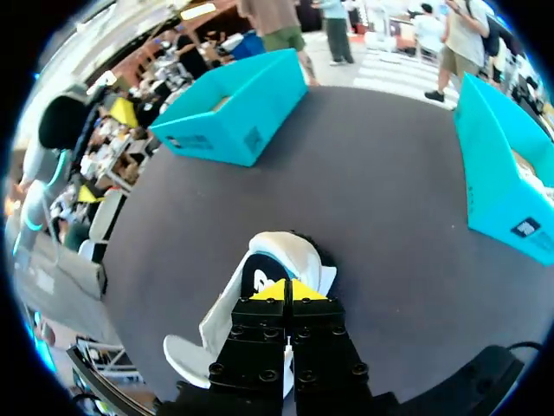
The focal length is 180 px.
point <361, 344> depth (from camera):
17.5 cm
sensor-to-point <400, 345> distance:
15.6 cm
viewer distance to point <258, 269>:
15.9 cm
